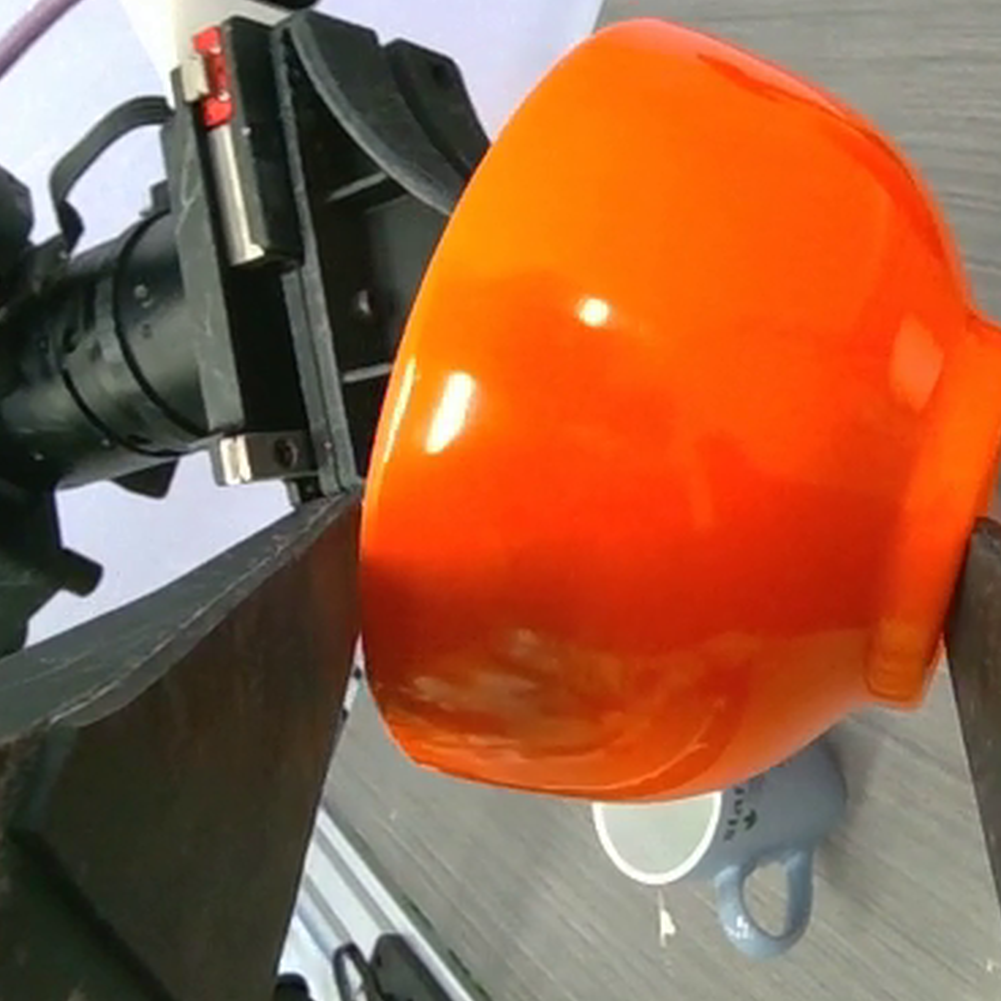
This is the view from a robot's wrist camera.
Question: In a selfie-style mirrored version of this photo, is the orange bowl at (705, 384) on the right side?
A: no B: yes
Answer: A: no

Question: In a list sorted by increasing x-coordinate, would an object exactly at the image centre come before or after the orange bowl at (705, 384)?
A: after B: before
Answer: B: before

